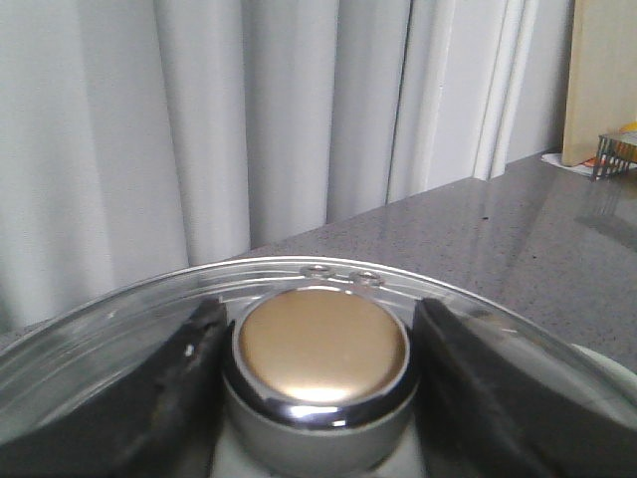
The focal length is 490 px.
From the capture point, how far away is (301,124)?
54.7 cm

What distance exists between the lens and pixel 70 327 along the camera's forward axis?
0.535 feet

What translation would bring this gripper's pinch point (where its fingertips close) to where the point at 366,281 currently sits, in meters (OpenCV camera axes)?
(0.022, -0.005, 0.107)

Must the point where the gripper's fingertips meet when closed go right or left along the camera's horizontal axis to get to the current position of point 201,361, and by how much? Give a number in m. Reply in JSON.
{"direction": "left", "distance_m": 0.021}

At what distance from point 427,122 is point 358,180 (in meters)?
0.132

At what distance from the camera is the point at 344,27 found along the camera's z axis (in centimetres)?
55.3

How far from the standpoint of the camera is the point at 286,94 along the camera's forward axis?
528mm

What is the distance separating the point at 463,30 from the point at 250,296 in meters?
0.579

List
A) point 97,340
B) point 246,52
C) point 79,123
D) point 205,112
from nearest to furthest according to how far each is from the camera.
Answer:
1. point 97,340
2. point 79,123
3. point 205,112
4. point 246,52

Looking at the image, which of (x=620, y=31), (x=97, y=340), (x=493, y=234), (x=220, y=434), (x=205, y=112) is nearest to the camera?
(x=220, y=434)

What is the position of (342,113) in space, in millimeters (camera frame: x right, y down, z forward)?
(29, -130, 601)

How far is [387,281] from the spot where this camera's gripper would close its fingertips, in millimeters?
113

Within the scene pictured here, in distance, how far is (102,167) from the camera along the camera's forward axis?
0.401m

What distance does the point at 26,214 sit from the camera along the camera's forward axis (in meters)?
0.393

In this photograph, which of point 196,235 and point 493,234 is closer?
point 196,235

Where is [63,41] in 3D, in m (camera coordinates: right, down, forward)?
(-0.179, -0.125, 0.347)

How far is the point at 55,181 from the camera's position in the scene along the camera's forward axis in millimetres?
390

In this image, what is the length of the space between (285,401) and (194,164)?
1.366 feet

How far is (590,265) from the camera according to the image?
0.566 m

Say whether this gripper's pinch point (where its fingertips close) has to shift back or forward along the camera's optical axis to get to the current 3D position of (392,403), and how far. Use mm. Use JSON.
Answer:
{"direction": "back", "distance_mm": 27}

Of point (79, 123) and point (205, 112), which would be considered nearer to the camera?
point (79, 123)

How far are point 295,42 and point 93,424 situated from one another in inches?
19.14

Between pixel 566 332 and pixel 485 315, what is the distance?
29.5 centimetres

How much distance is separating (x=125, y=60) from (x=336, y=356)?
0.353m

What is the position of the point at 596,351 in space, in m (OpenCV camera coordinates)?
(0.239, 0.114, 0.428)

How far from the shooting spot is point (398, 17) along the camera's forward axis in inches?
22.91

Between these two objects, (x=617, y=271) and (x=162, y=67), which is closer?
(x=162, y=67)
